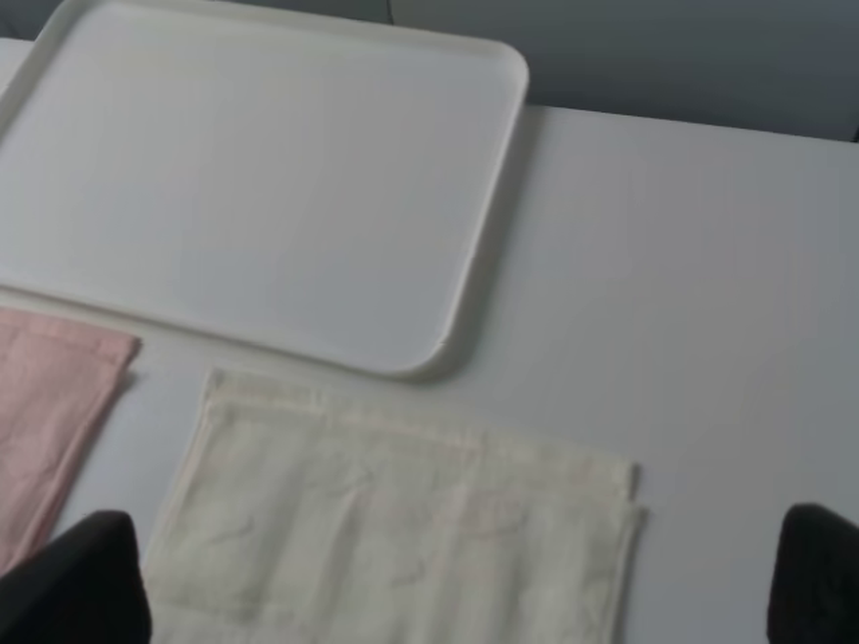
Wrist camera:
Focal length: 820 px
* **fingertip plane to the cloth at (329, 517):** 27.9cm
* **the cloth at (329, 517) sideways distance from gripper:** left 5.1cm
